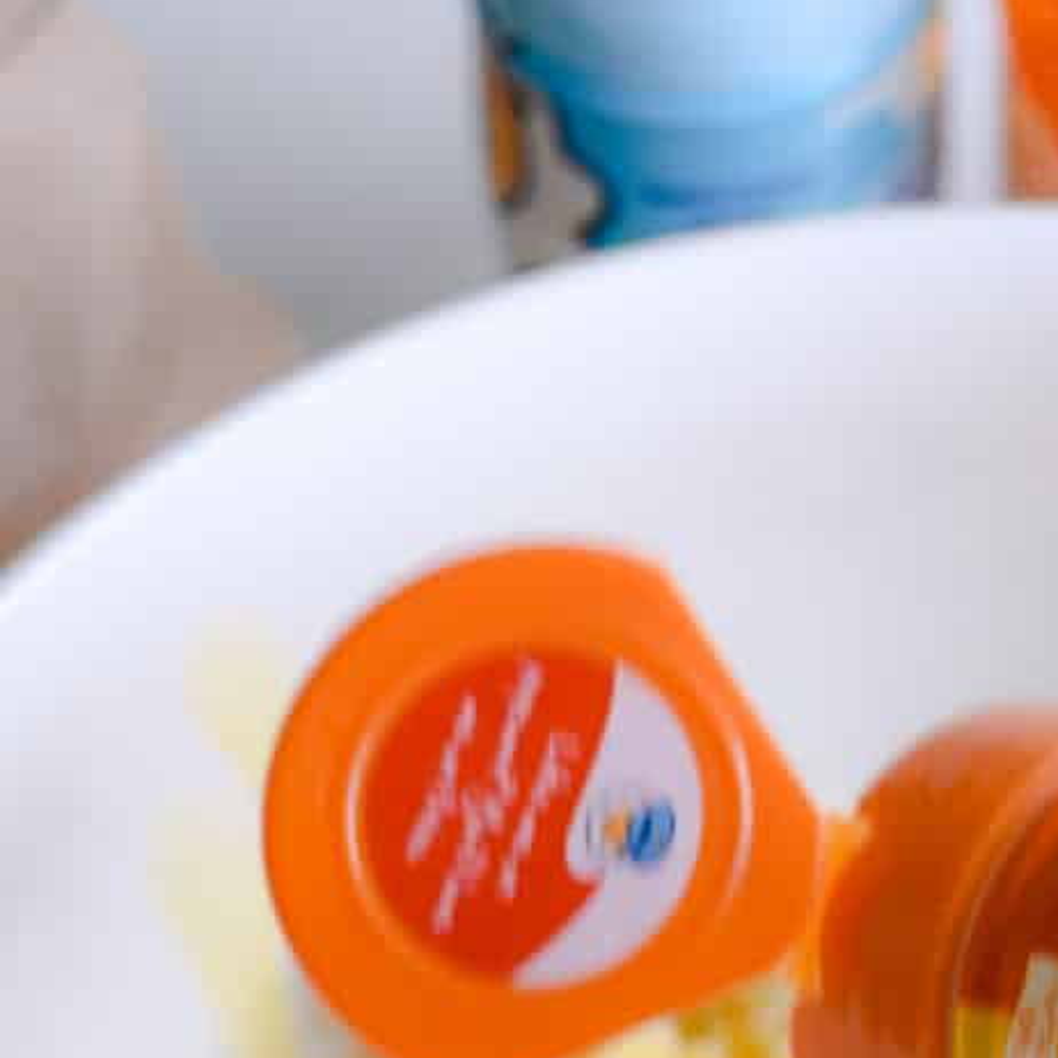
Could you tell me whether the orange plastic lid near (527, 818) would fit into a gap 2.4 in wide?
Yes.

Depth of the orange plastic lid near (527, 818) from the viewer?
17.9 in or so.

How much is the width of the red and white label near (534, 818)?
About 1.2 in, judging by the image.

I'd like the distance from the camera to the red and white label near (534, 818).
Its depth is about 17.9 in.

